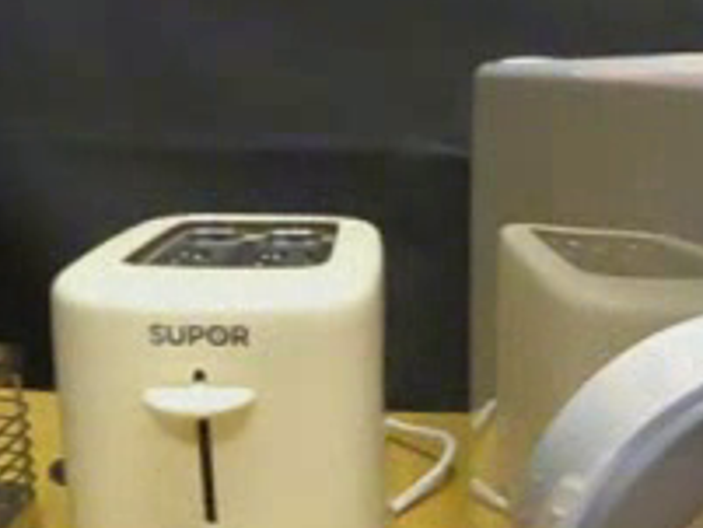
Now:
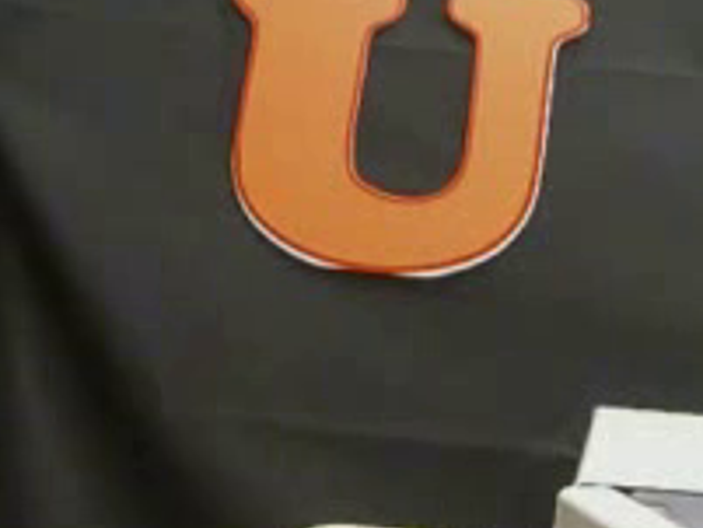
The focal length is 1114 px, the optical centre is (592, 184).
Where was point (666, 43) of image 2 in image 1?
out of view
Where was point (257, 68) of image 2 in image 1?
out of view
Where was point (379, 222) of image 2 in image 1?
out of view
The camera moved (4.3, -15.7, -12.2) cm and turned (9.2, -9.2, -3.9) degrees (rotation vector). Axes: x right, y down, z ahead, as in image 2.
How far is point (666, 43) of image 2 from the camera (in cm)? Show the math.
Match in image 1: out of view, so can't triangulate
Estimated depth ≈ 100.3 cm
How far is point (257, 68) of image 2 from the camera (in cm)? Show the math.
Match in image 1: out of view, so can't triangulate
Estimated depth ≈ 97.6 cm
